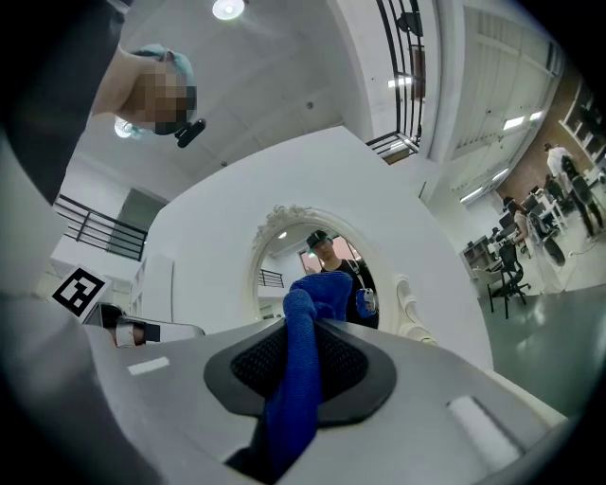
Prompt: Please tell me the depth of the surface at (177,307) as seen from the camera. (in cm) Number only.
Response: 82.9

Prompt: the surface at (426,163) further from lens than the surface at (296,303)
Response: yes

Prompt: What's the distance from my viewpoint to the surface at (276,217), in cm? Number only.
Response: 57.3

